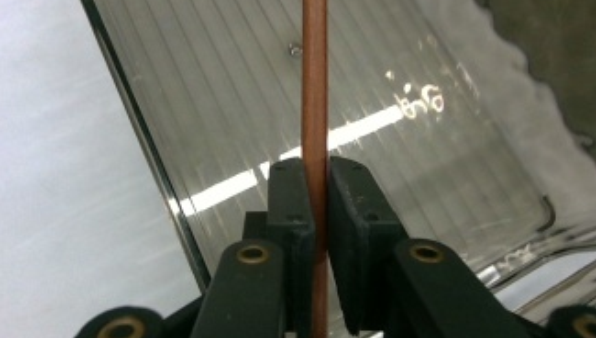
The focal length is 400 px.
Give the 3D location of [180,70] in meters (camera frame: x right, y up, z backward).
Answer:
(-0.056, 0.046, -0.184)

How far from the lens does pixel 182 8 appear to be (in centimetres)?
19.4

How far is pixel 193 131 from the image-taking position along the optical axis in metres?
0.177

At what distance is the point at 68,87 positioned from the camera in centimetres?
17.5

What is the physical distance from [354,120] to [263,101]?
4.4cm

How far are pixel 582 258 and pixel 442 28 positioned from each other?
126 millimetres

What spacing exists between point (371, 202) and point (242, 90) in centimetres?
12.0

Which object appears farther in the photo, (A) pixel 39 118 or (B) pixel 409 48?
(B) pixel 409 48

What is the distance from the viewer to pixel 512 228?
18.5 centimetres

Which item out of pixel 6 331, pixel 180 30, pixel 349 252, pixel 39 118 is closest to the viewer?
pixel 349 252

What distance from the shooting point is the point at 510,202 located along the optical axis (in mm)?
188

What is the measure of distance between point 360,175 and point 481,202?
4.66 inches

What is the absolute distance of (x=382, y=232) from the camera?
0.242 ft

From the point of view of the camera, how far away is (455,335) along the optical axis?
0.172ft

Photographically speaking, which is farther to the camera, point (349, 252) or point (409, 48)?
point (409, 48)

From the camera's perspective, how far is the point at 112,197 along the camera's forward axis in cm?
16.5

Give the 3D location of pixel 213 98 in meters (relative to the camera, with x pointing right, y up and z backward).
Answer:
(-0.039, 0.033, -0.183)

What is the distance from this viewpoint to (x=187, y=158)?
173 millimetres

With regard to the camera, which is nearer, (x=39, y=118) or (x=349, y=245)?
(x=349, y=245)

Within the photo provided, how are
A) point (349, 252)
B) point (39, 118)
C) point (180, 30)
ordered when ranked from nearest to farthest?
point (349, 252), point (39, 118), point (180, 30)

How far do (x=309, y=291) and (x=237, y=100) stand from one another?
12.5cm

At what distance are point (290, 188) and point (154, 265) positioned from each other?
10.0 cm

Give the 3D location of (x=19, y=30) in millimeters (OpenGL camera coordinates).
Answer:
(-132, 66, -180)
